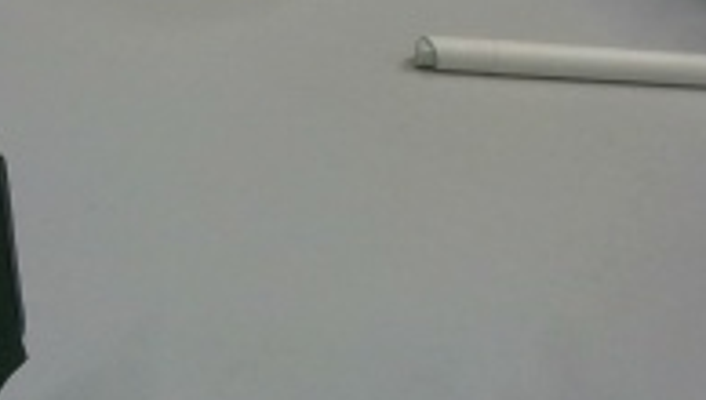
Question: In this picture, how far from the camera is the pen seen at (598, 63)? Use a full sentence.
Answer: The pen seen at (598, 63) has a depth from the camera of 304 millimetres.

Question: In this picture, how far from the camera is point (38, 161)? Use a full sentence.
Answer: Point (38, 161) has a depth from the camera of 242 millimetres.

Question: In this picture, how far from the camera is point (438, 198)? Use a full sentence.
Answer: Point (438, 198) has a depth from the camera of 246 millimetres.

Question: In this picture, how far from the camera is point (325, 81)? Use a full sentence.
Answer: Point (325, 81) has a depth from the camera of 292 millimetres.

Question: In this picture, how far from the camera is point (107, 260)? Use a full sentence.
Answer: Point (107, 260) has a depth from the camera of 213 millimetres.

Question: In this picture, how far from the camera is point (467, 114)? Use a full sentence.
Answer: Point (467, 114) has a depth from the camera of 284 millimetres.

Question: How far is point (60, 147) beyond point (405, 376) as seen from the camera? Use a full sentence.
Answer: Along the optical axis, point (60, 147) is offset behind point (405, 376) by 55 millimetres.

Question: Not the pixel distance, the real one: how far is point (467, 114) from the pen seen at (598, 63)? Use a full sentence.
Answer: Point (467, 114) and the pen seen at (598, 63) sit about 61 millimetres from each other.

